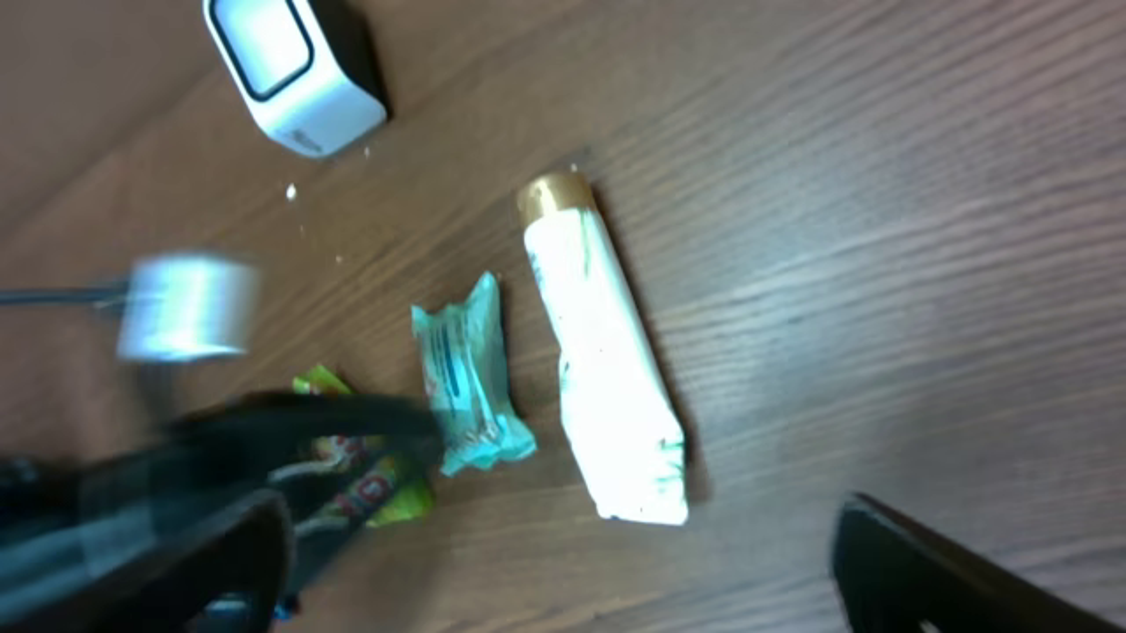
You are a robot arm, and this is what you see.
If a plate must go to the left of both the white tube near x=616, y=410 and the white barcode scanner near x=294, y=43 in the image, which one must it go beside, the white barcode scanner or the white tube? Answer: the white barcode scanner
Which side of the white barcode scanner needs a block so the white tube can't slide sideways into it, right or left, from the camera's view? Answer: right
